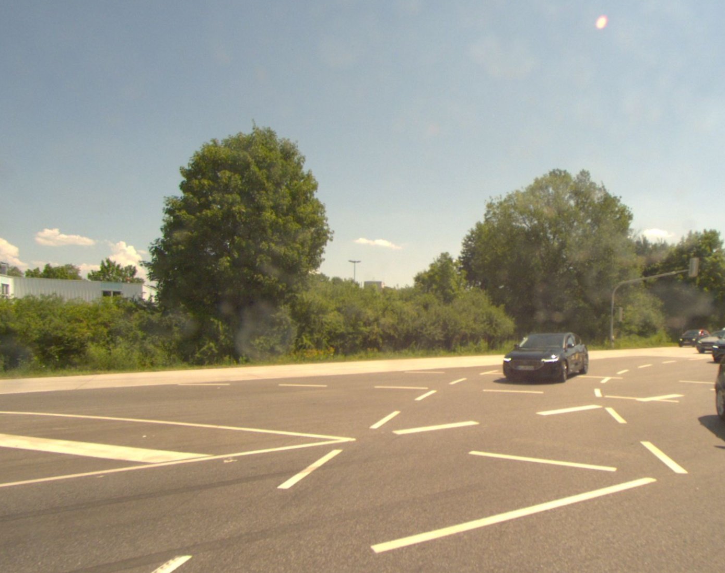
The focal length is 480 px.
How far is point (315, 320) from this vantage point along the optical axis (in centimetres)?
2914

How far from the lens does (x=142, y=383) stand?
17357 mm

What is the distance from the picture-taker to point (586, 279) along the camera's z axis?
115 ft

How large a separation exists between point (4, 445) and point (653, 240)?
63.4 meters

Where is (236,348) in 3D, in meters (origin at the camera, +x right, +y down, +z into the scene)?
(-6.25, 3.36, 26.11)

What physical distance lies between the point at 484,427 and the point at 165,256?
2541 cm

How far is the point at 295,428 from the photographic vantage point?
8.54 metres

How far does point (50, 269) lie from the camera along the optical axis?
276ft

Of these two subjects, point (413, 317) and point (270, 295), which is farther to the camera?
point (413, 317)

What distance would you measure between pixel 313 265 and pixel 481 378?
17535mm

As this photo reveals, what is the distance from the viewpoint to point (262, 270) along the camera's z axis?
89.6ft

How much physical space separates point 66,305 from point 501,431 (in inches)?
989

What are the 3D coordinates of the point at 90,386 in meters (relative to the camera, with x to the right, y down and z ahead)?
(-8.50, 3.31, 16.79)

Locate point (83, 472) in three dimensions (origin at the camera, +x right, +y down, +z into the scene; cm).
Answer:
(-348, 240, 655)

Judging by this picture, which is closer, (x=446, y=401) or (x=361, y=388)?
(x=446, y=401)

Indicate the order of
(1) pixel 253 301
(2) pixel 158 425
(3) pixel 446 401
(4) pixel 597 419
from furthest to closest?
(1) pixel 253 301
(3) pixel 446 401
(2) pixel 158 425
(4) pixel 597 419

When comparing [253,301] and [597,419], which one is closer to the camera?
[597,419]

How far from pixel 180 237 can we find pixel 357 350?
1111cm

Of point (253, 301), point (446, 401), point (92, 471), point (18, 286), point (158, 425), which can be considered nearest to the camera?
point (92, 471)

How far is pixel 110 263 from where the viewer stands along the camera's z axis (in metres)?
87.0

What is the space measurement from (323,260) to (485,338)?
496 inches

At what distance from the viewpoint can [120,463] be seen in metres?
6.85

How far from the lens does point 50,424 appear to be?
9.96m
